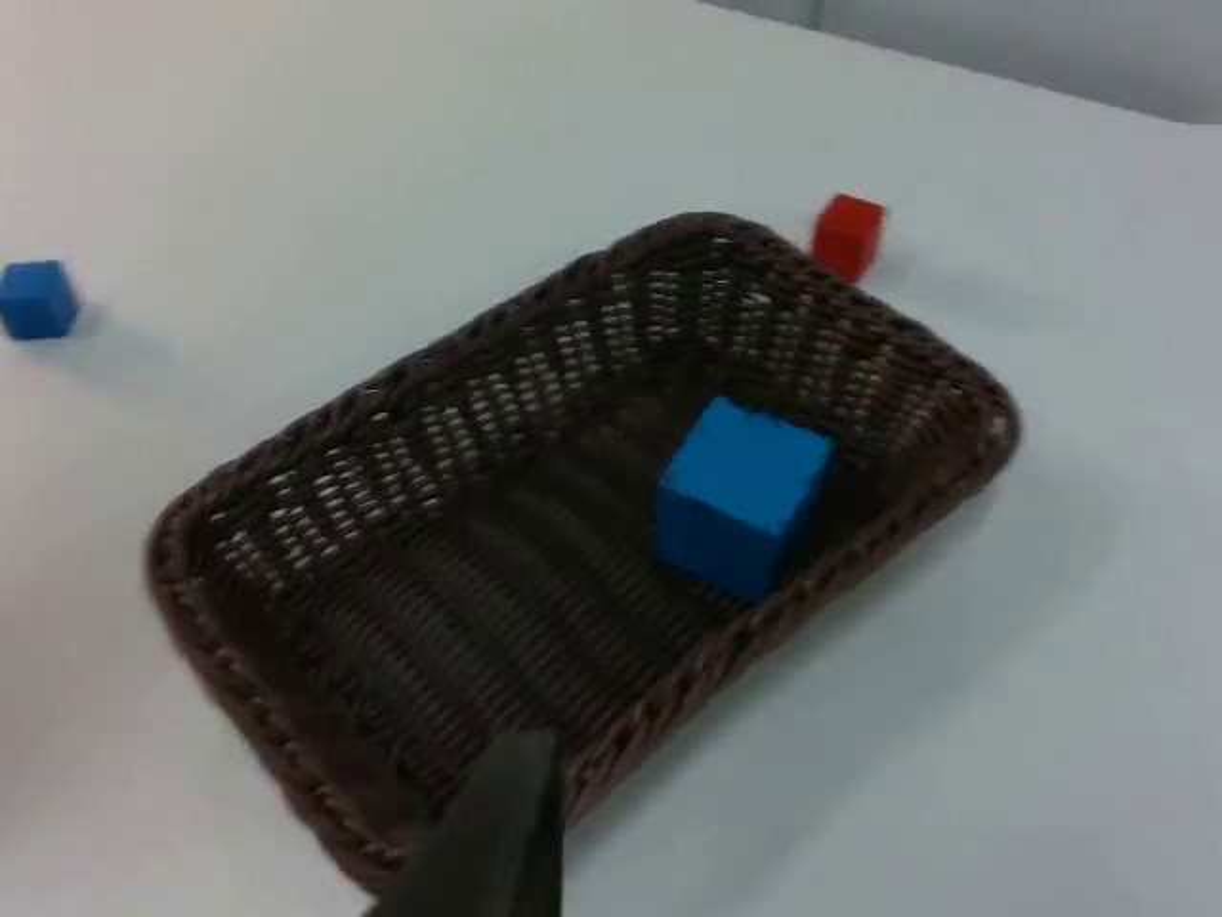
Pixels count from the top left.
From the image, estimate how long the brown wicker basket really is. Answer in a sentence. The span of the brown wicker basket along its longest direction is 29.8 cm.
